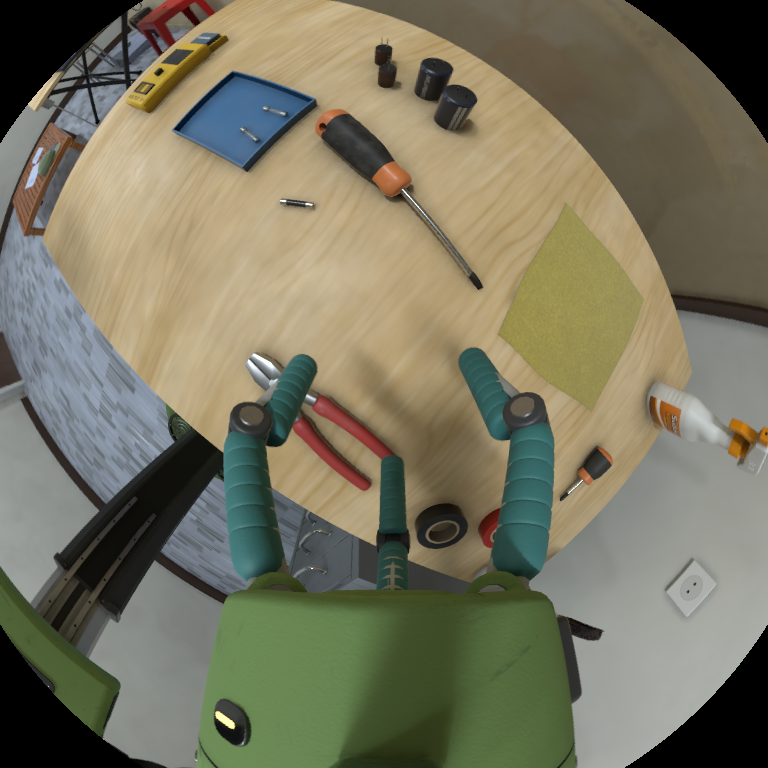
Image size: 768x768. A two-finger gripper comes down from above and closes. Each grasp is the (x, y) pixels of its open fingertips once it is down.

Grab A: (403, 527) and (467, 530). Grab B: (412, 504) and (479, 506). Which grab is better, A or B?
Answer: A

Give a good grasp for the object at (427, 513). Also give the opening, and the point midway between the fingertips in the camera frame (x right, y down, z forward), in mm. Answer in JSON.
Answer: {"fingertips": [[407, 533], [472, 511]], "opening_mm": 84, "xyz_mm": [68, 168, 295]}

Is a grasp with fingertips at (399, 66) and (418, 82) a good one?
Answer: No

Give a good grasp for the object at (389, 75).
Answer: [[373, 86], [398, 73]]

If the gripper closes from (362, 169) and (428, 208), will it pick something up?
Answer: No

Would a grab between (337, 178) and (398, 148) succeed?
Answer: Yes

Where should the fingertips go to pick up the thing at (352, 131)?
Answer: [[362, 189], [391, 146]]

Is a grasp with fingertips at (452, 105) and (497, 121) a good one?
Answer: No

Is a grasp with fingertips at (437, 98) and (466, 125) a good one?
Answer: Yes

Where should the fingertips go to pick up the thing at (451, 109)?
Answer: [[426, 101], [477, 122]]

